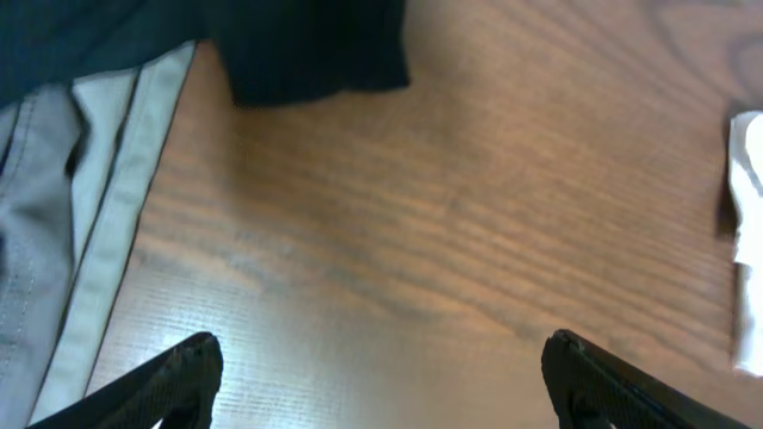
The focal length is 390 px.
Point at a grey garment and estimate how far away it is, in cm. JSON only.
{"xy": [41, 141], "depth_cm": 15.0}
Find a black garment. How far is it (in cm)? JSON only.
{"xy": [305, 48], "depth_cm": 18.0}
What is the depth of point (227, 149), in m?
0.197
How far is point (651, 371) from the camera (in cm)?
28.9
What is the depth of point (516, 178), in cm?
24.8
